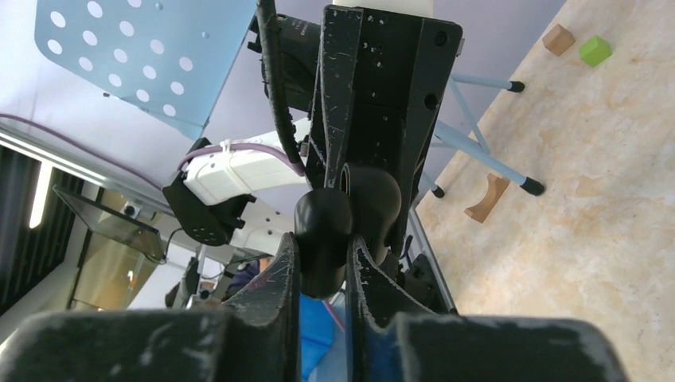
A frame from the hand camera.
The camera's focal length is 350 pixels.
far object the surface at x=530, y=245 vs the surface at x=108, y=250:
The surface at x=108, y=250
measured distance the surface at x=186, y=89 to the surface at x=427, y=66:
0.431 m
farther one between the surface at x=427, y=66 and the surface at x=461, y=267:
The surface at x=461, y=267
